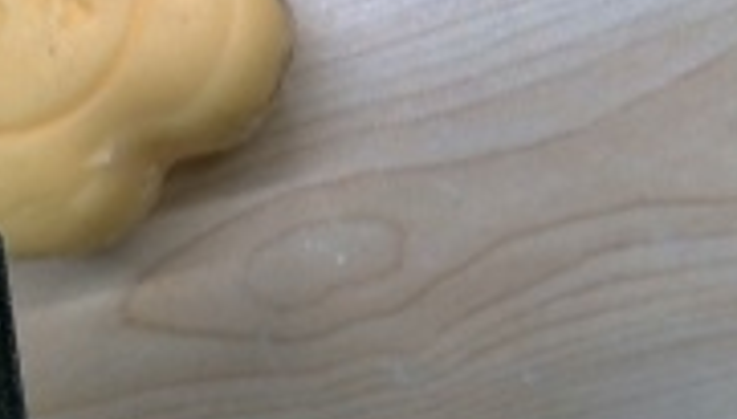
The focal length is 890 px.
Work out how far the surface at (63, 128) is from the camera's viewpoint. Give it in centimeters. Digits only. 10.2
Work out how far the surface at (486, 83) is from the camera's viewpoint. Give it in centimeters. Digits only. 13.2
Work out how far the surface at (584, 282) is from the camera's viewpoint. Give it in centimeters. Digits only. 13.2
Work out how far the surface at (559, 103) is from the camera's viewpoint. Give it in centimeters. Digits only. 13.1
Work out how far the surface at (71, 140) is from the camera's viewpoint. Give it in centimeters. Digits only. 10.2
